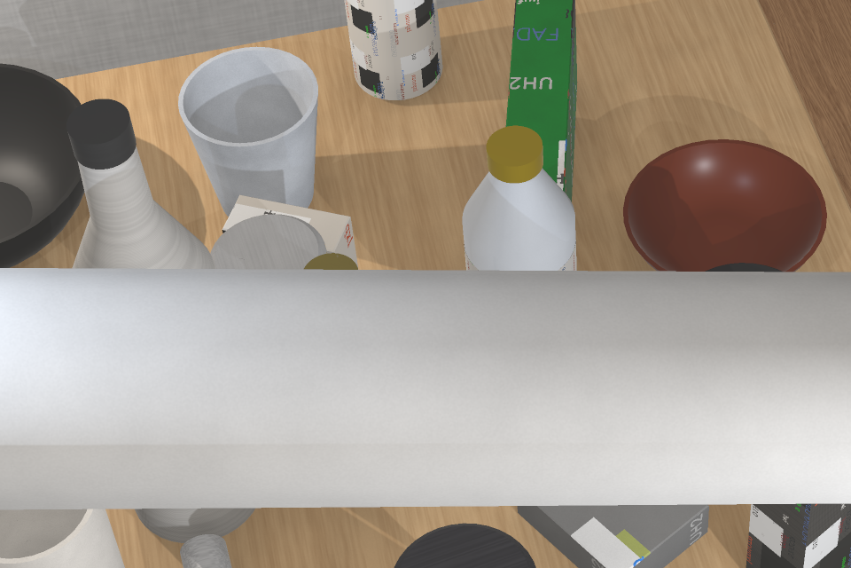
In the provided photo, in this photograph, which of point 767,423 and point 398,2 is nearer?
point 767,423

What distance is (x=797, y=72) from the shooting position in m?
2.684

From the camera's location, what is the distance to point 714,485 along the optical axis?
565 millimetres

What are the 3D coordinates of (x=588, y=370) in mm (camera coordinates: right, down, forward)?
(43, 23, 549)

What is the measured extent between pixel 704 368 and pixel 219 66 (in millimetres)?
807

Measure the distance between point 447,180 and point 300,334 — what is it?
81.6cm

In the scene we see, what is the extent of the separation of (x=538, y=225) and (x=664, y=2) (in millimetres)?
374

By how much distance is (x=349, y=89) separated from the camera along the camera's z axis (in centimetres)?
141.6

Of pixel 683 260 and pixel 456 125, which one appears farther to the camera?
pixel 456 125

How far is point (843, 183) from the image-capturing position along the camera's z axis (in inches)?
100.61

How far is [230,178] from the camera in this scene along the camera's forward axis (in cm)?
129.6

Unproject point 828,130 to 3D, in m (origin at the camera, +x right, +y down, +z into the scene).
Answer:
(0.502, -0.192, 2.615)

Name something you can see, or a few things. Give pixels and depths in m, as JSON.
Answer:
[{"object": "cup", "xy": [253, 113], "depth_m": 1.349}]

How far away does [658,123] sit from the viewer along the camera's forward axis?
1374 mm

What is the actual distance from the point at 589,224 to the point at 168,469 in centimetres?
80.0

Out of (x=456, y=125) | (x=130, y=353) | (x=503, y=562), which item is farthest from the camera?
(x=456, y=125)

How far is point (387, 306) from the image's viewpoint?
552 mm

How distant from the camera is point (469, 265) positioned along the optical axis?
3.830 feet
